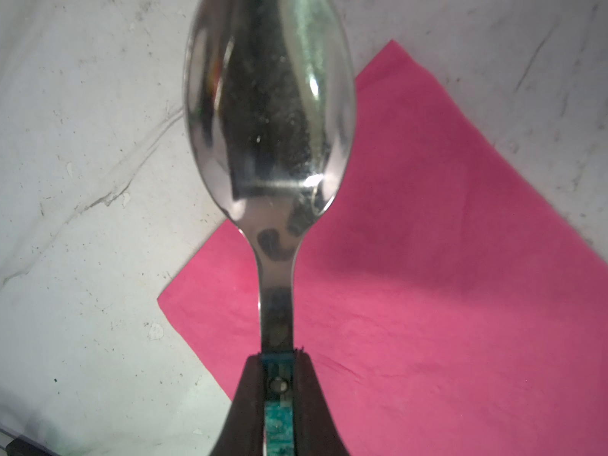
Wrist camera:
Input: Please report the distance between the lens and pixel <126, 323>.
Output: I'd say 18.9 cm.
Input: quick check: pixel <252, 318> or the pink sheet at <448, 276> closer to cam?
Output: Should be the pink sheet at <448, 276>.
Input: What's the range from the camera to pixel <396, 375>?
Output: Somewhere near 13.9 cm.
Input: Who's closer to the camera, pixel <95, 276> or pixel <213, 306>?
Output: Should be pixel <213, 306>.
